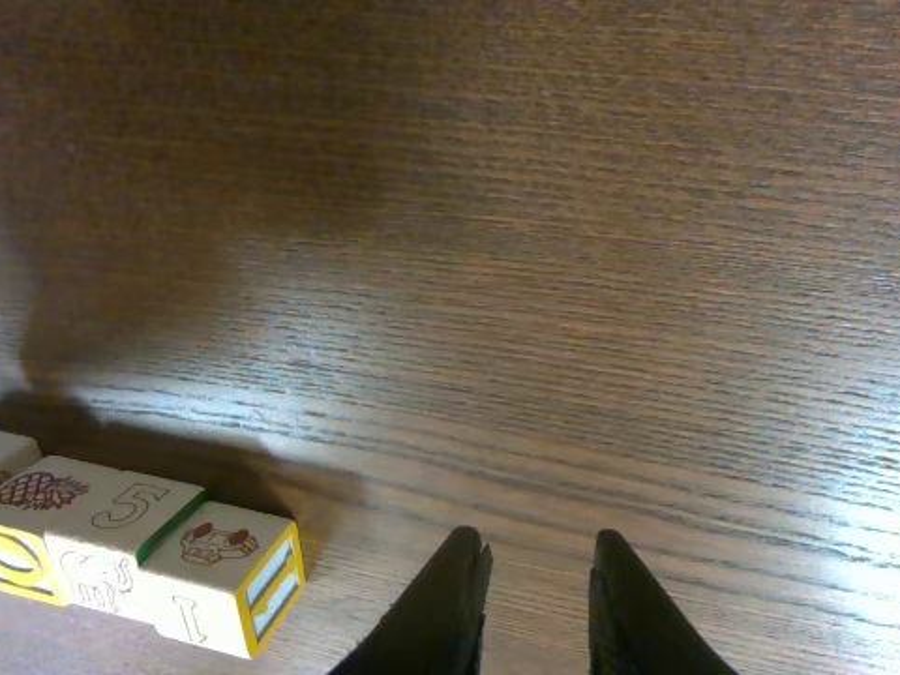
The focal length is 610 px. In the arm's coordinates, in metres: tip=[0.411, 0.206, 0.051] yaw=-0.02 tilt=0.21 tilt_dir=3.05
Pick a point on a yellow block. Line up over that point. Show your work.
Yellow block: pixel (15, 569)
Spot straight below the gripper: (584, 385)
Offset right in the picture ≈ -0.164 m
Offset up in the picture ≈ -0.067 m
Picture right, in the arm's axes = (cos(yaw), sin(yaw)) = (cos(-0.02), sin(-0.02)) = (1.000, -0.020)
Picture up, in the arm's axes = (-sin(yaw), cos(yaw)) = (0.020, 1.000)
Move = offset right * picture right + offset up * picture up = -0.164 * (1.000, -0.020) + (-0.067) * (0.020, 1.000) = (-0.165, -0.064) m
Goal = tip + move = (0.411, 0.206) + (-0.165, -0.064) = (0.246, 0.142) m
Distance to move = sqrt((-0.165)^2 + (-0.064)^2) = 0.177 m
Lined up before the move (within 0.02 m)? 0.177 >= 0.02, so no
